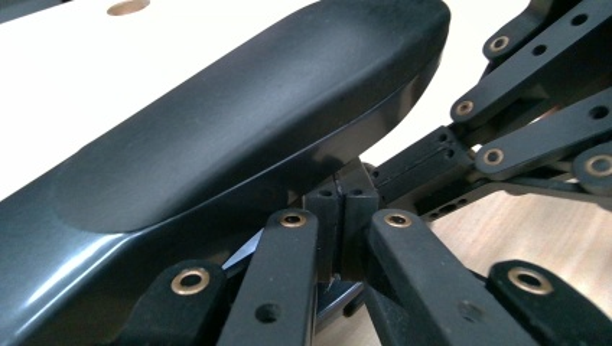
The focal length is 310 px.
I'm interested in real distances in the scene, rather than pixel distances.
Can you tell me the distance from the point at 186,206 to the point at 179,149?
0.015 metres

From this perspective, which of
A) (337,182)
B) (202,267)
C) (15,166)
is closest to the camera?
(202,267)

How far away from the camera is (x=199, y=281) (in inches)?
2.41

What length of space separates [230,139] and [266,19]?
259 millimetres

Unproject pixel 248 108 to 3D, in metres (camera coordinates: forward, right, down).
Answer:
(0.077, -0.014, -0.016)

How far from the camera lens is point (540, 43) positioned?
0.087m

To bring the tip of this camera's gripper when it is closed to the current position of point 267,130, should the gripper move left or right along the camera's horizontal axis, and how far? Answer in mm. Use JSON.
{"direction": "left", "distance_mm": 18}

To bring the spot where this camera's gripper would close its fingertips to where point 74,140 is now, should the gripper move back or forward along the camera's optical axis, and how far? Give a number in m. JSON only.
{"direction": "forward", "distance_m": 0.087}

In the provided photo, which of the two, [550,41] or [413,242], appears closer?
[413,242]

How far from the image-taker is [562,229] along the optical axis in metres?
0.134

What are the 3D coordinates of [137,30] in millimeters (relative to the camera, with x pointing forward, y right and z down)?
(299, -162, -137)

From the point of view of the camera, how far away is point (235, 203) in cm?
6.9

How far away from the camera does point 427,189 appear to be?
10.0cm

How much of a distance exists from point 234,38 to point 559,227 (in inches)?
10.33

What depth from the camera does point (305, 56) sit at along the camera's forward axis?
0.074 meters

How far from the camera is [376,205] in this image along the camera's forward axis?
0.256 ft

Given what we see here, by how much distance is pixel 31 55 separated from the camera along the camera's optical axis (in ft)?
0.927

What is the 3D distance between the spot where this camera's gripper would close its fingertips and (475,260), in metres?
0.071

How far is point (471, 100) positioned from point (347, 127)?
0.162ft

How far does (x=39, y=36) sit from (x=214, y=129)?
0.356 metres

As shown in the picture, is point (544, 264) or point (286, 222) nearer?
point (286, 222)

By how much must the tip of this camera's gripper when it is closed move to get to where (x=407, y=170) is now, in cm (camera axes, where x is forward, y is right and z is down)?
(-1.3, 2.2, -0.3)

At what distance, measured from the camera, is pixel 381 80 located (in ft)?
0.224

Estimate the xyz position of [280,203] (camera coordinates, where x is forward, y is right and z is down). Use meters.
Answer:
(0.075, -0.006, 0.007)

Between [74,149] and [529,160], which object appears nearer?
[529,160]

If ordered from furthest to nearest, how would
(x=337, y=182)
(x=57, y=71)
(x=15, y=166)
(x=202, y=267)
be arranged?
(x=57, y=71)
(x=15, y=166)
(x=337, y=182)
(x=202, y=267)

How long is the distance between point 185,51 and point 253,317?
0.876 feet
